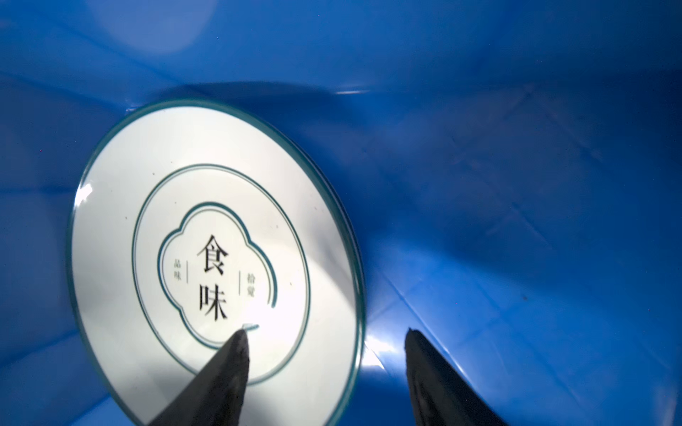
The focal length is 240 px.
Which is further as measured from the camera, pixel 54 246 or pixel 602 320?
pixel 54 246

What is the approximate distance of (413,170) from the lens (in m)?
0.129

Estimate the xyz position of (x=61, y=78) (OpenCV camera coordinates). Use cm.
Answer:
(-14.1, -6.4, 12.6)

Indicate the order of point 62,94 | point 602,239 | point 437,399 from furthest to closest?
point 62,94 → point 602,239 → point 437,399

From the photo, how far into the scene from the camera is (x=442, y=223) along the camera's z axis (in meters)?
0.127

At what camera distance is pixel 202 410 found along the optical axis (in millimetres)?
61

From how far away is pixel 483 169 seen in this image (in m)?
0.119

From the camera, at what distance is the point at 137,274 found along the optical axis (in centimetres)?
16.6

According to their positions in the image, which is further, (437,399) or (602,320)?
(602,320)

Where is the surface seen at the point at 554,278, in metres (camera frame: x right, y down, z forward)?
(0.108, 0.032, 0.114)

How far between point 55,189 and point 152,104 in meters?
0.088

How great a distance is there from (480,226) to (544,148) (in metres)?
0.043

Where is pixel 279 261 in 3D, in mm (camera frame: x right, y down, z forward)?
(-28, 28, 134)

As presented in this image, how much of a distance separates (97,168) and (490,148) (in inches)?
8.80

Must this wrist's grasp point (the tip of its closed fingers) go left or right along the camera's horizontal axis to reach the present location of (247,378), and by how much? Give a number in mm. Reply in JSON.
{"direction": "left", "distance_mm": 30}

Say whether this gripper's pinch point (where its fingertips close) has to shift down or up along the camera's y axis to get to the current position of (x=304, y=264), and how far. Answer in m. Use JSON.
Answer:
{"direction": "up", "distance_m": 0.022}

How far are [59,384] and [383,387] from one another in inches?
8.54

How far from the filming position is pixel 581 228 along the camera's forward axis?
4.31 inches

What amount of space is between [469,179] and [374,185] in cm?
4.8

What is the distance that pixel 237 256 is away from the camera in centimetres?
14.2

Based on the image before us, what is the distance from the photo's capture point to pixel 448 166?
0.123 meters

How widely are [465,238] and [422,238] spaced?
0.021m

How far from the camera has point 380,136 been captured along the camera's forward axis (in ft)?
0.432

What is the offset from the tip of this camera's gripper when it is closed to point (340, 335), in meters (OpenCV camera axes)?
(0.007, 0.008, 0.022)

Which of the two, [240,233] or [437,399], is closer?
[437,399]

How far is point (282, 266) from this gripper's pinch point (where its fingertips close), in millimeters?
50

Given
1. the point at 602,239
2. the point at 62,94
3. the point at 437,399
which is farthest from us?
the point at 62,94
